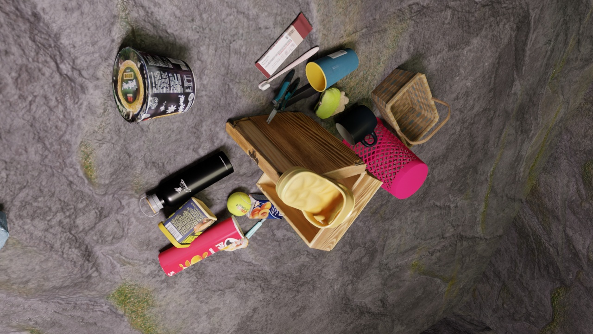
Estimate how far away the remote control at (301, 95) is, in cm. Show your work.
Edges: (285, 107), (317, 91)
Physical span across the view ~ 9.4 cm
Span in pixels = sqrt((317 - 285)**2 + (107 - 91)**2) = 36 px
Focal length ~ 430 px
Depth = focal length * physical span / span in pixels = 430 * 9.4 / 36 = 112.3 cm
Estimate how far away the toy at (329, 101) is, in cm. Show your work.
Edges: (336, 88), (321, 119)
Physical span across the view ~ 9.3 cm
Span in pixels = sqrt((336 - 321)**2 + (119 - 88)**2) = 34 px
Depth = focal length * physical span / span in pixels = 430 * 9.3 / 34 = 117.6 cm
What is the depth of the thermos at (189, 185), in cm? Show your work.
Edges: (148, 206), (228, 158)
Physical span across the view ~ 22.2 cm
Span in pixels = sqrt((228 - 148)**2 + (206 - 158)**2) = 93 px
Depth = focal length * physical span / span in pixels = 430 * 22.2 / 93 = 102.6 cm
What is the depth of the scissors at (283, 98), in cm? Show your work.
Edges: (295, 70), (266, 121)
Physical span across the view ~ 14.3 cm
Span in pixels = sqrt((295 - 266)**2 + (121 - 70)**2) = 59 px
Depth = focal length * physical span / span in pixels = 430 * 14.3 / 59 = 104.2 cm
